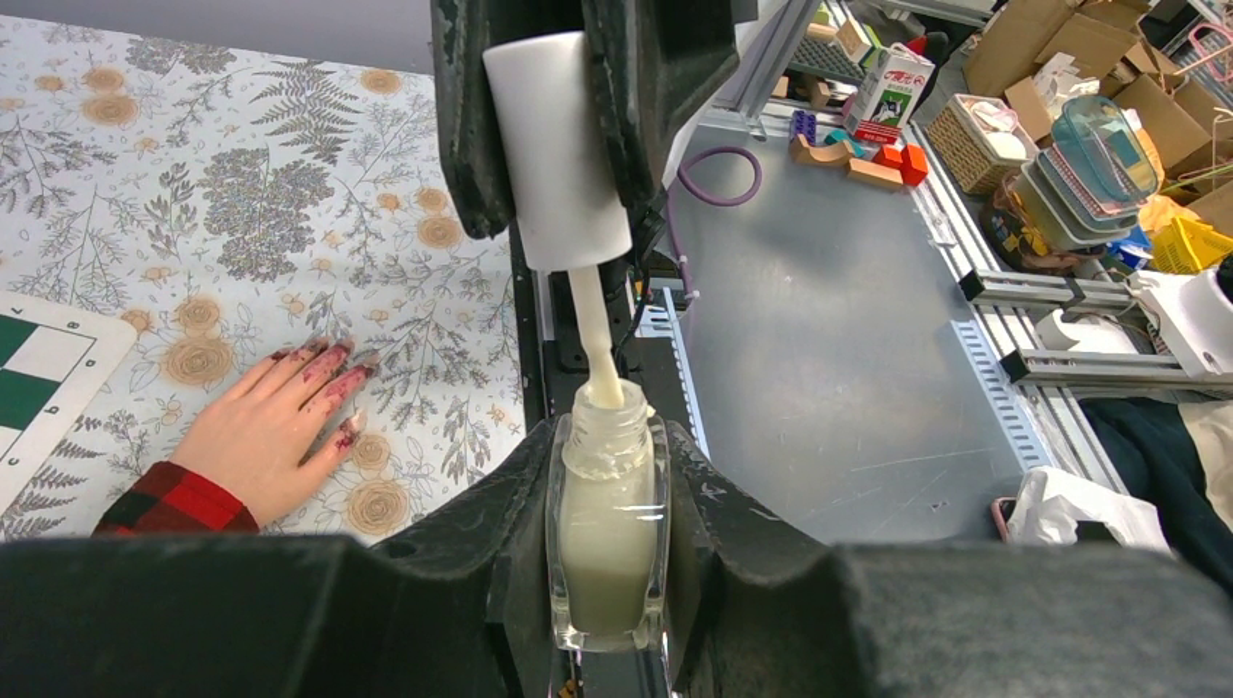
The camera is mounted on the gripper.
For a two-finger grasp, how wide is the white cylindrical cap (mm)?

14 mm.

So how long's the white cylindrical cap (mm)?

30 mm.

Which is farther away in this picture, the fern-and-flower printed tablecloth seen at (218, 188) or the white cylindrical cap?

The fern-and-flower printed tablecloth.

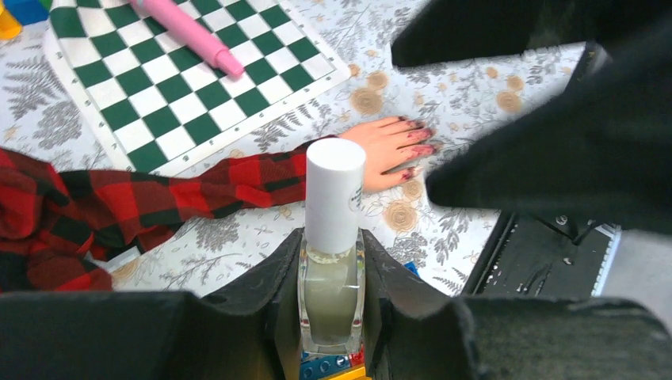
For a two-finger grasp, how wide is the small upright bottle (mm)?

20 mm.

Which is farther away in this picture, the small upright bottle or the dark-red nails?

The dark-red nails.

